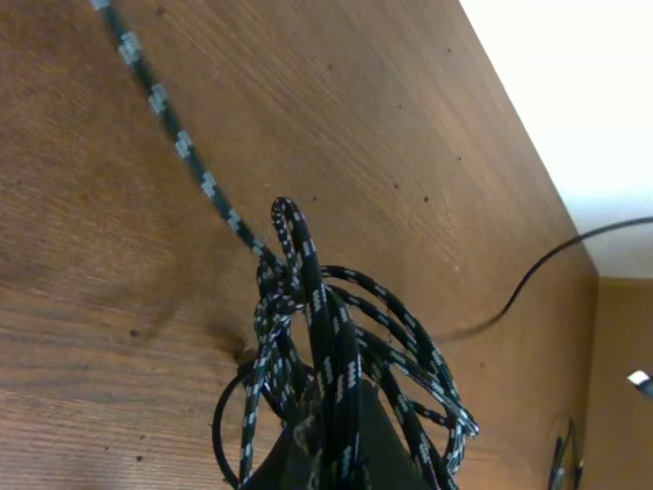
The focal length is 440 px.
Q1. Estimate how far from the lens pixel <367, 257> is.
A1. approx. 0.325 m

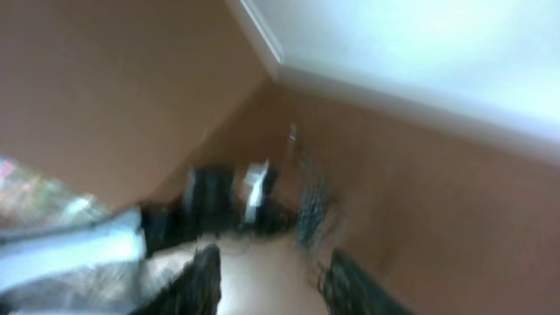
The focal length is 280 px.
Q2. Estimate how far from the lens pixel <70, 270> is.
A2. approx. 0.374 m

